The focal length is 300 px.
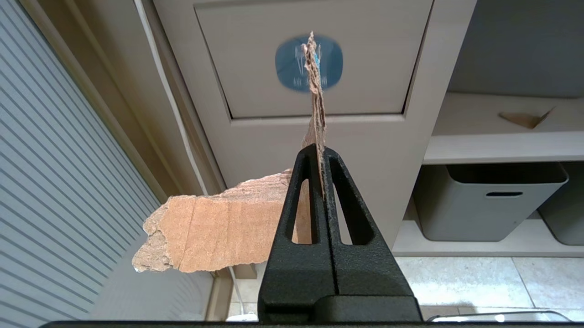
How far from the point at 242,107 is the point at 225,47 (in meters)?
0.114

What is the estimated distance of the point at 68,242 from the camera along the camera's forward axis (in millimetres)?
365

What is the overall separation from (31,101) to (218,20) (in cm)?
23.1

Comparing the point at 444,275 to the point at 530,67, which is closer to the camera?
the point at 530,67

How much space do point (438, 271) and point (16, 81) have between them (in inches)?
39.43

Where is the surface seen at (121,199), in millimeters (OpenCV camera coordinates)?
(-257, 52, 449)

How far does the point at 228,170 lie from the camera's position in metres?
0.627

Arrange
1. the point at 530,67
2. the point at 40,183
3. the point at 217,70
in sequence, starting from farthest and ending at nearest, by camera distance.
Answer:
1. the point at 530,67
2. the point at 217,70
3. the point at 40,183

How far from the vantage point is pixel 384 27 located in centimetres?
39.2

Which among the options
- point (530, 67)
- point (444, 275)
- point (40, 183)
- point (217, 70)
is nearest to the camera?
point (40, 183)

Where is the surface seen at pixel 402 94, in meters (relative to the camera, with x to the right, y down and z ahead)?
(0.177, -0.114, 0.479)

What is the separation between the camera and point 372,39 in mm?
407

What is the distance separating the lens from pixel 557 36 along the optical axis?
1.883ft

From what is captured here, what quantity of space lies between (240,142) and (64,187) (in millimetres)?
278

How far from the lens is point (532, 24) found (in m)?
0.567

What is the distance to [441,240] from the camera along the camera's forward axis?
89.8cm

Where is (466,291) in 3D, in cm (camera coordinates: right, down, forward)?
(49.5, 35.6, 83.7)

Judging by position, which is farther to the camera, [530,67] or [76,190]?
[530,67]

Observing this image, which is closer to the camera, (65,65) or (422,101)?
(65,65)

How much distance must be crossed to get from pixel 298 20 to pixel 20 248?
409 millimetres

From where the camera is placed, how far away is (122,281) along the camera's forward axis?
1.488 ft

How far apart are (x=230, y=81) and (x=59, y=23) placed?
0.215 metres

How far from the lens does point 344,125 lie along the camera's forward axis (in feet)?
1.702
